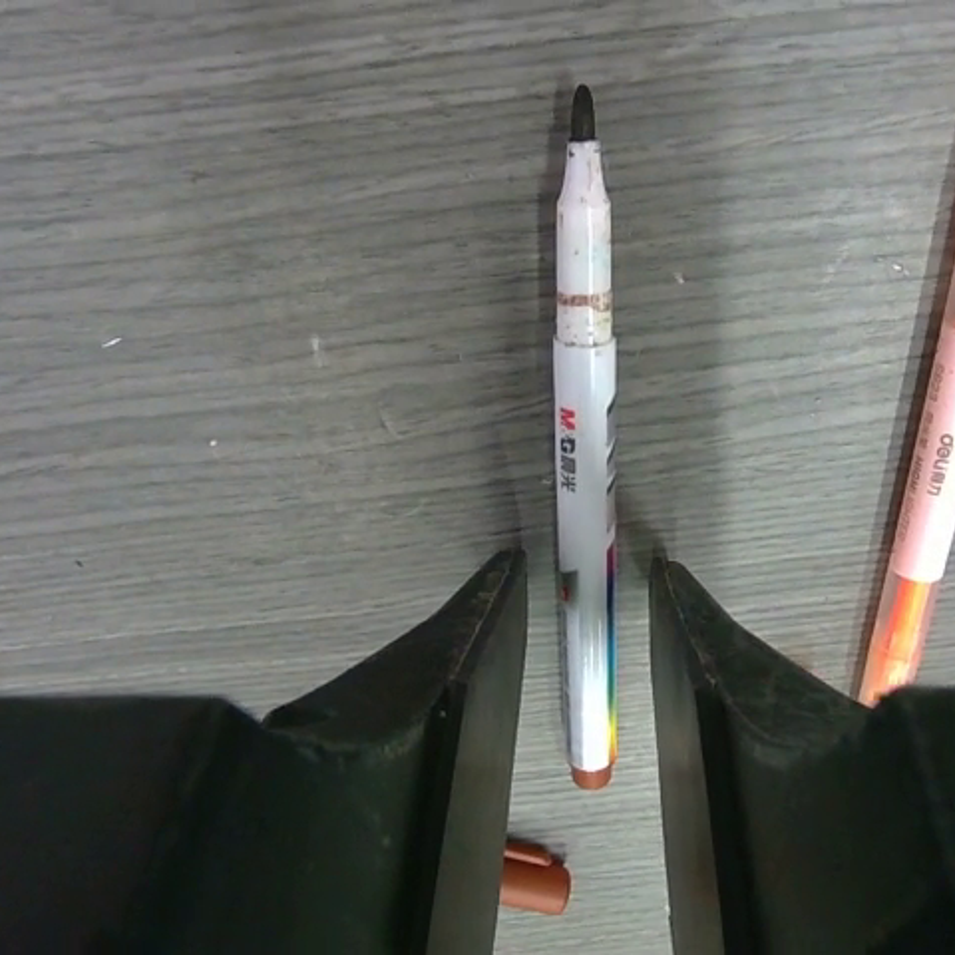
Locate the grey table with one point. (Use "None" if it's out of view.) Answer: (197, 299)
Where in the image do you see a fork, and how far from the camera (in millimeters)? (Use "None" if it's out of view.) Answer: None
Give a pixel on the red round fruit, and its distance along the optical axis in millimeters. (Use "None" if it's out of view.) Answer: None
